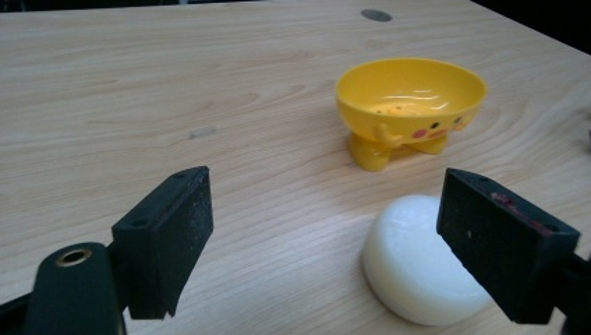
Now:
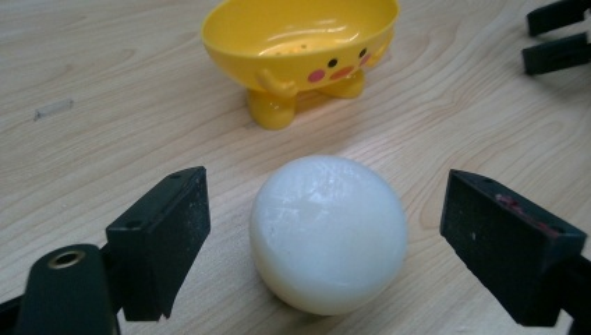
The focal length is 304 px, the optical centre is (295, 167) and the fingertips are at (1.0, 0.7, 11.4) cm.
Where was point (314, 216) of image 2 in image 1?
[426, 240]
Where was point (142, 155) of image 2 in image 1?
[269, 177]
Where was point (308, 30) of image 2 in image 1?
[407, 95]
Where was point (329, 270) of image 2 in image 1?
[444, 281]
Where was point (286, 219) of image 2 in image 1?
[406, 239]
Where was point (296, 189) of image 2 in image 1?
[410, 217]
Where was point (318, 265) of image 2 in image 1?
[434, 277]
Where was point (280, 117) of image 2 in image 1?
[379, 162]
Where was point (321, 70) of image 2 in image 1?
[424, 130]
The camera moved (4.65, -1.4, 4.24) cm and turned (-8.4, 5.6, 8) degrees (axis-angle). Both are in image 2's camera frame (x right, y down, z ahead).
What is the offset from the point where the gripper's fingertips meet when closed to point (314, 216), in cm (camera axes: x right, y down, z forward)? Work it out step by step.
Match in image 1: (426, 240)
Lens distortion: small
Without the rotation = (426, 240) rotated by (8.4, -5.6, -8) degrees = (395, 177)
Disparity in x = 395 − 314 = 81 px
Pixels from centre = 395 − 295 = 100 px
Depth = (focal length × move right − pixels from centre × move ahead) ÷ disparity = (304 × 4.65 − 100 × 4.24) ÷ 81 = (1413.6 − 424) ÷ 81 = 989.6 ÷ 81 = 12.2 cm
Right of the camera = (x − centre x) × depth ÷ focal length = (314 − 295) × 12.2 ÷ 304 = 0.8 cm
Down from the camera = (y − centre y) × depth ÷ focal length = (216 − 167) × 12.2 ÷ 304 = 2.0 cm
Offset = (right, down, depth) − fingertips = (0.8, 2.0, 12.2) − (1.0, 0.7, 11.4) = (-0.2, 1.3, 0.8) cm
Between the fingers? maybe
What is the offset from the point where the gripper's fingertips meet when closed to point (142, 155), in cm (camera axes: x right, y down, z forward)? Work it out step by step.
Match in image 1: (269, 177)
Lens distortion: small
Without the rotation = (269, 177) rotated by (8.4, -5.6, -8) degrees = (237, 138)
Disparity in x = 237 − 142 = 95 px
Pixels from centre = 237 − 295 = -58 px
Depth = (focal length × move right − pixels from centre × move ahead) ÷ disparity = (304 × 4.65 − (-58) × 4.24) ÷ 95 = (1413.6 − (-245.92)) ÷ 95 = 1659.52 ÷ 95 = 17.5 cm
Right of the camera = (x − centre x) × depth ÷ focal length = (142 − 295) × 17.5 ÷ 304 = -8.8 cm
Down from the camera = (y − centre y) × depth ÷ focal length = (155 − 167) × 17.5 ÷ 304 = -0.7 cm
Offset = (right, down, depth) − fingertips = (-8.8, -0.7, 17.5) − (1.0, 0.7, 11.4) = (-9.8, -1.4, 6.1) cm
Between the fingers? no
